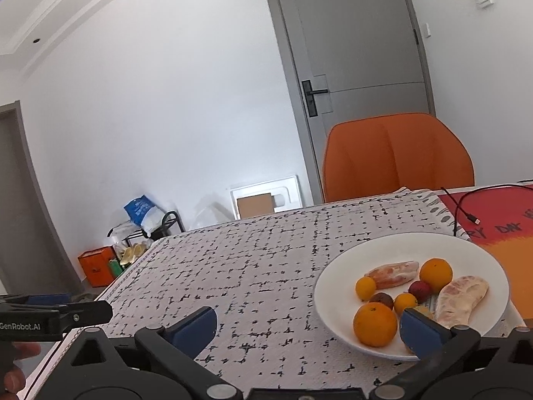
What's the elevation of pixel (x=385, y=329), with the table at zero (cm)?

3.2

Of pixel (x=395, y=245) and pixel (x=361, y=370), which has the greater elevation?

pixel (x=395, y=245)

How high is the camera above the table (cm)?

21.6

